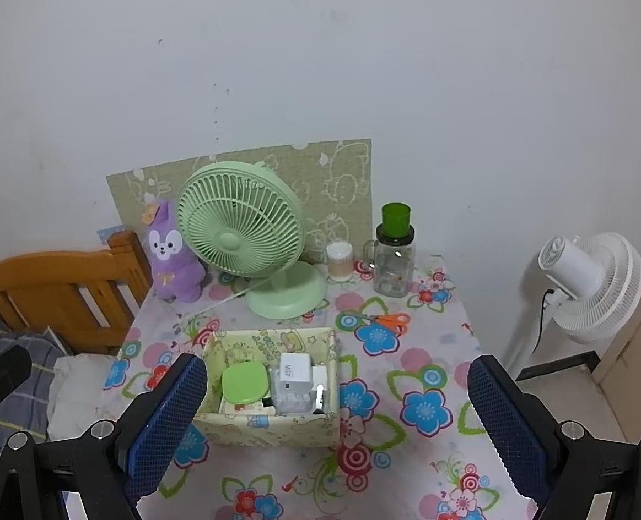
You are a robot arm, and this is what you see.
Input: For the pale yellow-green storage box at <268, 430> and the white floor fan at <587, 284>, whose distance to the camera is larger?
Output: white floor fan
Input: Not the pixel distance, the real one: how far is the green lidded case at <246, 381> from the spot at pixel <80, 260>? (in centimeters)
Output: 61.7
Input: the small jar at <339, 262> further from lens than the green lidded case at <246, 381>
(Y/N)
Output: Y
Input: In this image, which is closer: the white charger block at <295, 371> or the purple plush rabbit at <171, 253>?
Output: white charger block
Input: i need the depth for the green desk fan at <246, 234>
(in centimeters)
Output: 49.6
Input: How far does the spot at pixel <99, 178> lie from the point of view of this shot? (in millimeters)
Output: 658
